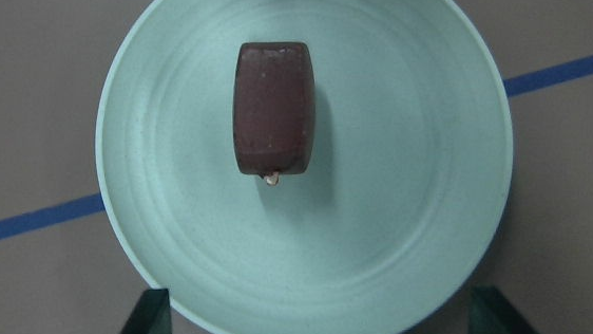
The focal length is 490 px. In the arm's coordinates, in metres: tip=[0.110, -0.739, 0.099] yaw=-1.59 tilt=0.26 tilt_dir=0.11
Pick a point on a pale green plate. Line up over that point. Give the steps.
Pale green plate: at (328, 261)
Spot straight below the gripper: (309, 264)
Gap right in the image ≈ 0.009 m
Gap up in the image ≈ 0.002 m
Image right, in the arm's axes = (cos(yaw), sin(yaw)) = (cos(-1.59), sin(-1.59)) = (-0.019, -1.000)
Image up, in the arm's axes = (-sin(yaw), cos(yaw)) = (1.000, -0.019)
Move = gap right × image right + gap up × image up = 0.009 × (-0.019, -1.000) + 0.002 × (1.000, -0.019) = (0.002, -0.009) m
Target = tip + move = (0.110, -0.739) + (0.002, -0.009) = (0.112, -0.748) m
Distance to move = √(0.002² + (-0.009)²) = 0.009 m
Lined up before the move (within 0.02 m)? 0.009 < 0.02, so yes
